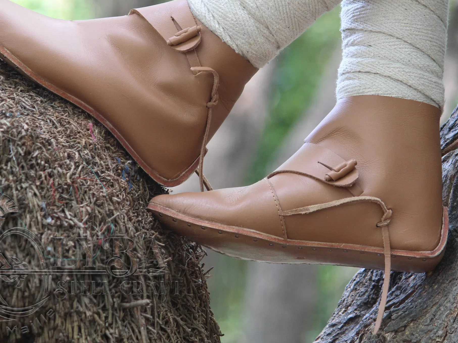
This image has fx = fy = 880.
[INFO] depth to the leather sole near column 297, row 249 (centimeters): 79.8
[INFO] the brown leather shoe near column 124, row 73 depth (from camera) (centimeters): 80.3
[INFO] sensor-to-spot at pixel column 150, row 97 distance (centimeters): 80.3
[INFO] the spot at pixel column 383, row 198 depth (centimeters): 79.9
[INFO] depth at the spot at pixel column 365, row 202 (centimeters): 79.6
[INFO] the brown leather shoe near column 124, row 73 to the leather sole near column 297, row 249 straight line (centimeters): 22.5
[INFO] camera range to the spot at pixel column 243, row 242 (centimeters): 79.0
